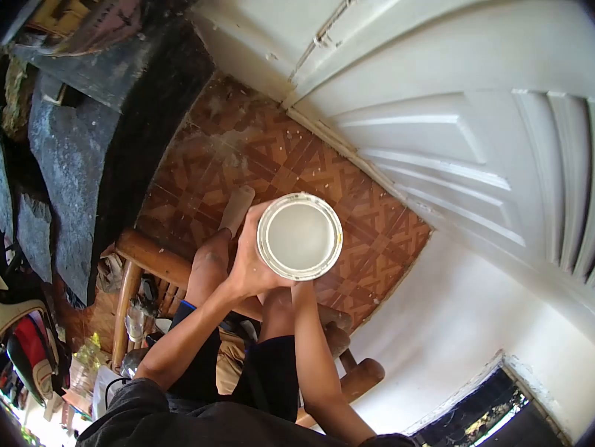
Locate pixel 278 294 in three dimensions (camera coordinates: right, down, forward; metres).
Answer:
(-0.051, 0.191, 0.599)

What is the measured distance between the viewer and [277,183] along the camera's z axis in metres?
0.936

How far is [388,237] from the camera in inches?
44.52

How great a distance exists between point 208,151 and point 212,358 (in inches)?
28.77

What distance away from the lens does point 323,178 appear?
0.964 meters

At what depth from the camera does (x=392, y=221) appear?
43.23 inches

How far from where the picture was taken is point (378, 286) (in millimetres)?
1236

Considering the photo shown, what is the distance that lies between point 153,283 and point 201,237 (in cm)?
30.1

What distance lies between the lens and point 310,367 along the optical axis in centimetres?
38.4

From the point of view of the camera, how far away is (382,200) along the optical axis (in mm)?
1049

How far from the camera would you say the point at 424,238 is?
119.1cm

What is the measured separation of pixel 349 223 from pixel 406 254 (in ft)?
1.458

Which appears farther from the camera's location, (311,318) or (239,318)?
(239,318)

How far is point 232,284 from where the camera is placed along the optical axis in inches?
13.18

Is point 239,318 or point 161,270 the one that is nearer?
point 161,270

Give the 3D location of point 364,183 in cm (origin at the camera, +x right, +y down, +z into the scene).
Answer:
(30.2, -18.3, 99.9)

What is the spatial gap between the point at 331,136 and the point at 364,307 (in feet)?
3.209

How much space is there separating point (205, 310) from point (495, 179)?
53.9 centimetres

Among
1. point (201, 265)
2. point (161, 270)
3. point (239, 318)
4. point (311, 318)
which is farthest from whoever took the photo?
point (239, 318)

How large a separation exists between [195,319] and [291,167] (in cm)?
73.0

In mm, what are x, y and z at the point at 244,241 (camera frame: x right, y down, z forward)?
(-77, 26, 330)

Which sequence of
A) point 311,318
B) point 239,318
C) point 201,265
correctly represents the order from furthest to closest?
point 239,318
point 201,265
point 311,318
